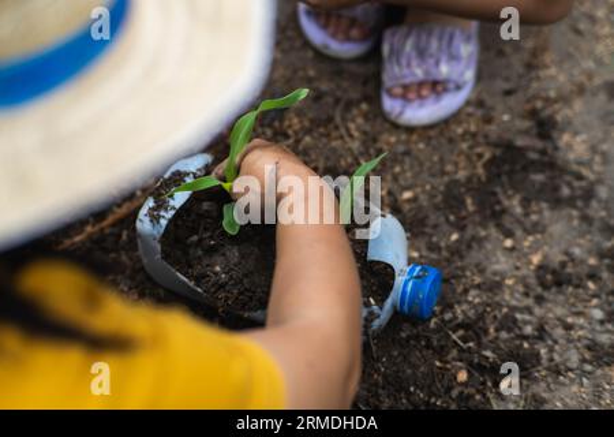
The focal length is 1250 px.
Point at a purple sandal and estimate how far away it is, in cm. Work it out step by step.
Pixel: (429, 67)
Edges: (393, 120), (474, 23)
Size in the image = √((474 - 393)² + (120 - 23)²) = 126 px
True size ≈ 12.6 cm
Distance from the camera = focal length × true size / size in the image = 1250 × 12.6 / 126 = 125.0 cm
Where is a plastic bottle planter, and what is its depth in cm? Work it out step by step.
Pixel: (379, 249)
Edges: (137, 227), (440, 287)
Size in the image = √((440 - 137)² + (287 - 227)²) = 309 px
True size ≈ 25.8 cm
Distance from the camera = focal length × true size / size in the image = 1250 × 25.8 / 309 = 104.4 cm
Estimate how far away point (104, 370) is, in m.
0.78
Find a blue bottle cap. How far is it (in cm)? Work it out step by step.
Pixel: (419, 291)
Edges: (411, 316), (427, 266)
Size in the image = √((427 - 411)² + (316 - 266)²) = 52 px
True size ≈ 4.3 cm
Distance from the camera = focal length × true size / size in the image = 1250 × 4.3 / 52 = 103.4 cm
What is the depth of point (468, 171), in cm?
121.6
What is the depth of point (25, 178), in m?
0.74
